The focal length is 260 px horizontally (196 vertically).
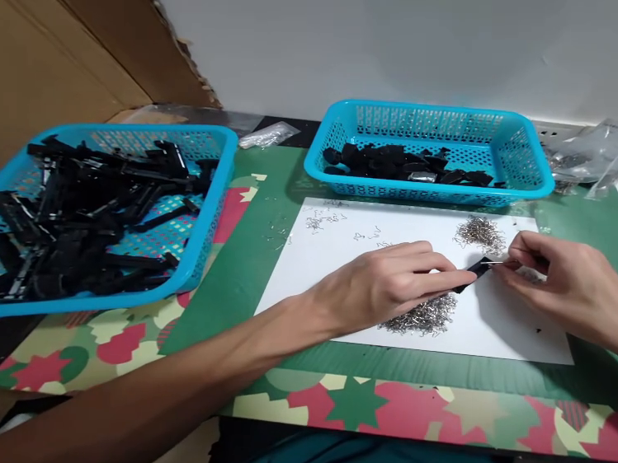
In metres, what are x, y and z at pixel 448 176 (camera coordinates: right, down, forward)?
(0.153, -0.082, 0.265)

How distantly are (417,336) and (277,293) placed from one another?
14.6 centimetres

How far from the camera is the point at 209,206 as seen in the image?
0.29 metres

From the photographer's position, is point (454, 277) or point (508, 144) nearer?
point (454, 277)

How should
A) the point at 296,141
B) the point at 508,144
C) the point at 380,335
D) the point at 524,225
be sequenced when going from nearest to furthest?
the point at 380,335
the point at 524,225
the point at 508,144
the point at 296,141

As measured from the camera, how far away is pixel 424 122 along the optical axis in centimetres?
36.0

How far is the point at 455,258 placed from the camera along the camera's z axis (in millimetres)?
265

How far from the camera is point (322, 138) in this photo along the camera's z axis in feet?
1.09

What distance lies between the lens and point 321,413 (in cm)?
21.7

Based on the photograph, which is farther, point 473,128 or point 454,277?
point 473,128

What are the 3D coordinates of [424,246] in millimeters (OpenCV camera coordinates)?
(100, 18, 215)

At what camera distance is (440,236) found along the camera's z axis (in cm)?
28.5

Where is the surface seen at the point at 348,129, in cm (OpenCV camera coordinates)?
(6.1, -20.7, 40.0)

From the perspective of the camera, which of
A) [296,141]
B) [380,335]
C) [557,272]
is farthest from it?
[296,141]

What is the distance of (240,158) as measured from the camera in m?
0.42

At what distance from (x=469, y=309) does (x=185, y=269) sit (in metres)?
0.26

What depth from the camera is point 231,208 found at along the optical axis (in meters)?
0.36

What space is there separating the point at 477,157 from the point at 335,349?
38.7 cm

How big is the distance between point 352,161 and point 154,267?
0.24 metres

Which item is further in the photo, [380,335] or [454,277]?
[380,335]

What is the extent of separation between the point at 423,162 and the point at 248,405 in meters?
0.34

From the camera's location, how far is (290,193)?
0.36 m

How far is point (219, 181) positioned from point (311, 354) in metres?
0.24
